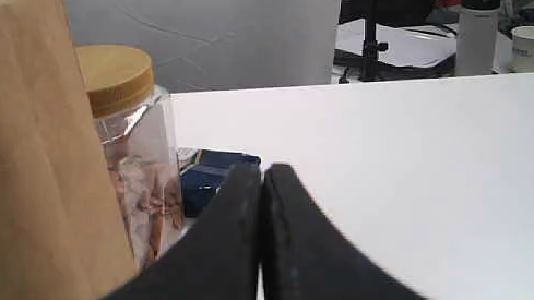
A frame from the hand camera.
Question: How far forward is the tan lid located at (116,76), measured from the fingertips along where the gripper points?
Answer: 0.228 metres

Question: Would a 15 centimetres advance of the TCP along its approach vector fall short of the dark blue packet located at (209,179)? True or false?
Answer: true

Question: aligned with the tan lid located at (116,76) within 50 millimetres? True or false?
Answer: false

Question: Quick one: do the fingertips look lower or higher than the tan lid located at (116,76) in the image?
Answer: lower

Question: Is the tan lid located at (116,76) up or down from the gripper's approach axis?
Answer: down

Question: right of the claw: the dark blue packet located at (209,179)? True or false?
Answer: false

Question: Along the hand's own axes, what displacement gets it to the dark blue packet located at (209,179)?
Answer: left: 0.037 metres, down: 0.170 metres and forward: 0.307 metres

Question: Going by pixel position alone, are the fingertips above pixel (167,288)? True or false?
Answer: true

